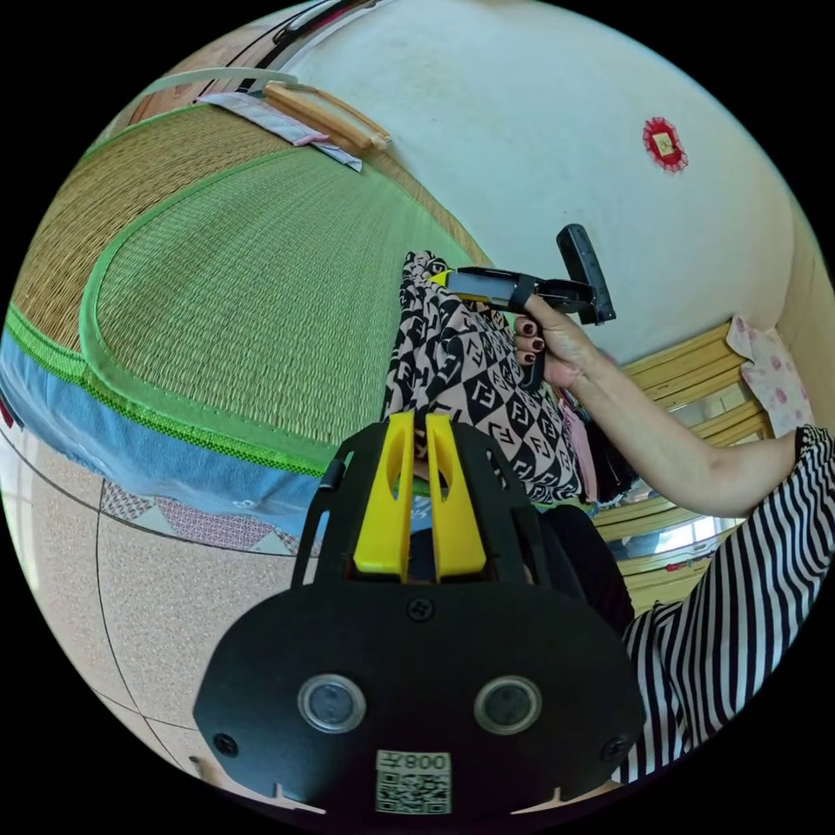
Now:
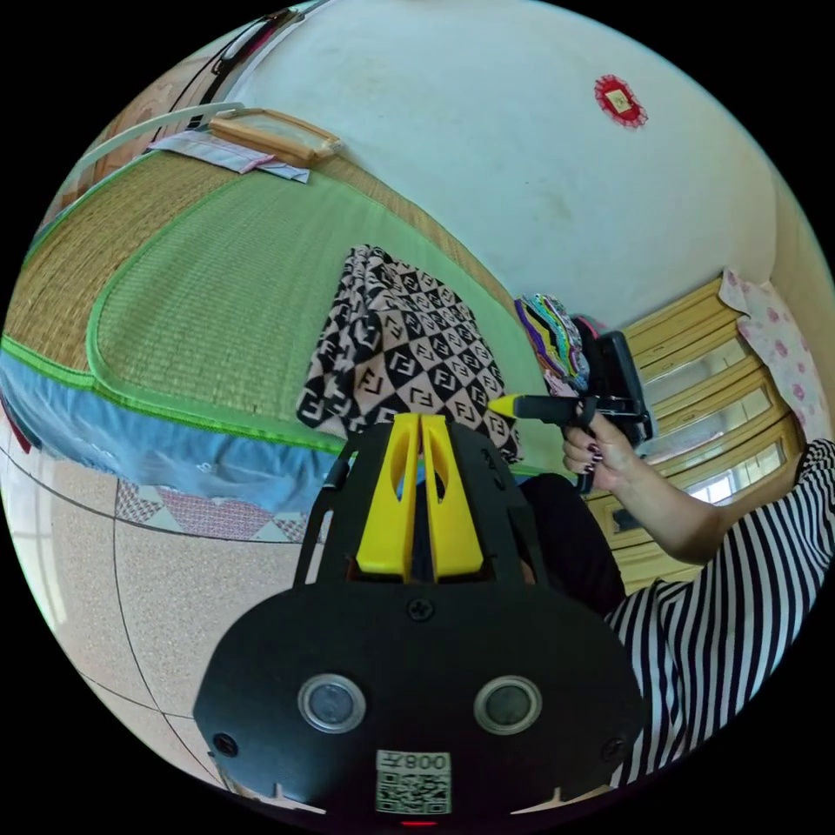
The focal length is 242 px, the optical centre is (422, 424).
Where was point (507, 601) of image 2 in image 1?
on the gripper
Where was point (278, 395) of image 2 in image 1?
[354, 420]
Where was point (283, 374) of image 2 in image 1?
[358, 393]
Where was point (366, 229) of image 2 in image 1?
[417, 233]
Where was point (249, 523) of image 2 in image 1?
[249, 532]
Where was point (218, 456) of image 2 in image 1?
[268, 492]
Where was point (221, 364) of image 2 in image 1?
[281, 370]
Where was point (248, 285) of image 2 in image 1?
[310, 271]
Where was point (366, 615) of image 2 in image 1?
on the gripper
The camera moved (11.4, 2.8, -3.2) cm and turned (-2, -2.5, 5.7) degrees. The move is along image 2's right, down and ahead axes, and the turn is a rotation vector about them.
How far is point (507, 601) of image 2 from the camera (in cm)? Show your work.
In image 1: it moves with the camera, so can't triangulate
Estimated depth ≈ 4.7 cm
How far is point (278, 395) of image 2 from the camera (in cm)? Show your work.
In image 1: (354, 420)
Lens distortion: too large to triangulate
Estimated depth ≈ 25.2 cm
